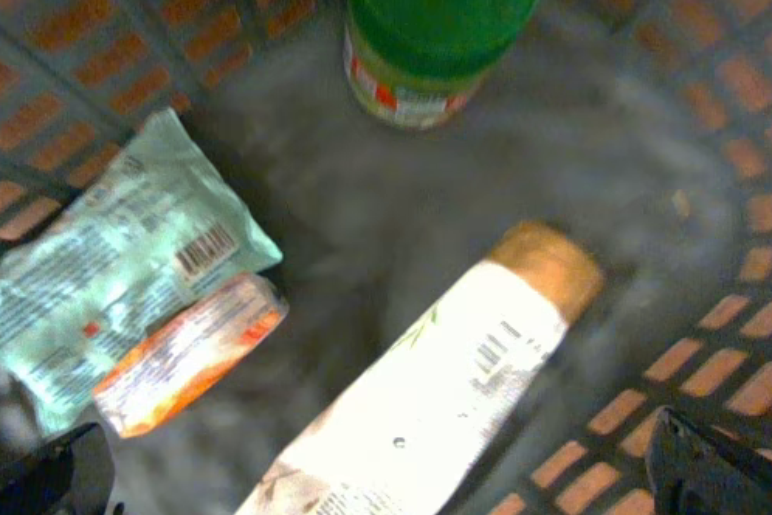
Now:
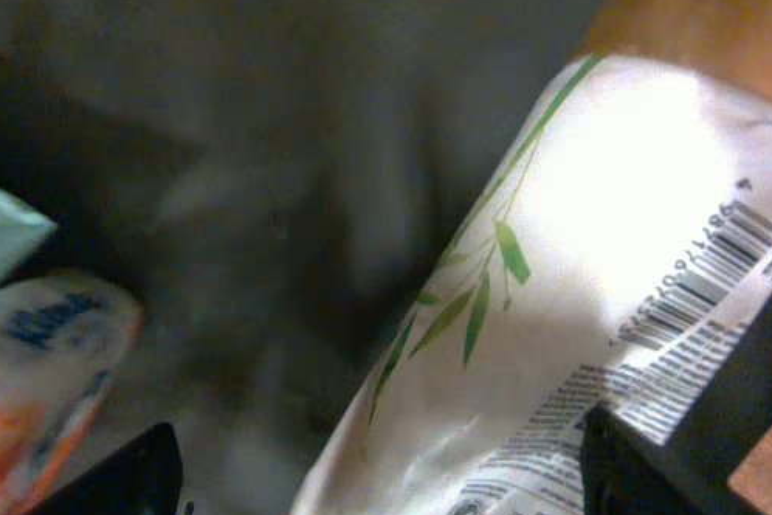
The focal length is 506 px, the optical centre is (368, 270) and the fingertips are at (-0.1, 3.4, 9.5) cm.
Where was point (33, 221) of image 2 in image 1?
[275, 256]
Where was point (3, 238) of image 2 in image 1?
[260, 259]
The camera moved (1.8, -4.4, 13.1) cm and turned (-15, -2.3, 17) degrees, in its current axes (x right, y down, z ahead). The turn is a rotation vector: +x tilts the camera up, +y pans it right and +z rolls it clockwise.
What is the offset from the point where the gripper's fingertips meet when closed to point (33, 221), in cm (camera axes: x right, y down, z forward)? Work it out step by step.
Match in image 1: (275, 256)
Lens distortion: small
With the camera's turn undone = (275, 256) rotated by (15, 2.3, -17) degrees = (273, 148)
Disparity in x = 273 − 33 = 240 px
Pixels from centre = 273 − 368 = -95 px
Depth = (focal length × move right − pixels from centre × move ahead) / disparity = (506 × 1.8 − (-95) × 13.1) / 240 = (910.8 − (-1244.5)) / 240 = 2155.3 / 240 = 9.0 cm
Right of the camera = (x − centre x) × depth / focal length = (33 − 368) × 9.0 / 506 = -6.0 cm
Down from the camera = (y − centre y) × depth / focal length = (221 − 270) × 9.0 / 506 = -0.9 cm
Offset = (right, down, depth) − fingertips = (-6.0, -0.9, 9.0) − (-0.1, 3.4, 9.5) = (-5.9, -4.3, -0.5) cm
Between the fingers? no
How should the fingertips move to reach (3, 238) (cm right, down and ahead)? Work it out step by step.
Match in image 1: (260, 259)
Lens distortion: small
With the camera's turn undone = (260, 259) rotated by (15, 2.3, -17) degrees = (259, 156)
Disparity in x = 259 − 3 = 256 px
Pixels from centre = 259 − 368 = -109 px
Depth = (focal length × move right − pixels from centre × move ahead) / disparity = (506 × 1.8 − (-109) × 13.1) / 256 = (910.8 − (-1427.9)) / 256 = 2338.7 / 256 = 9.1 cm
Right of the camera = (x − centre x) × depth / focal length = (3 − 368) × 9.1 / 506 = -6.6 cm
Down from the camera = (y − centre y) × depth / focal length = (238 − 270) × 9.1 / 506 = -0.6 cm
Offset = (right, down, depth) − fingertips = (-6.6, -0.6, 9.1) − (-0.1, 3.4, 9.5) = (-6.5, -4.0, -0.4) cm
Between the fingers? no
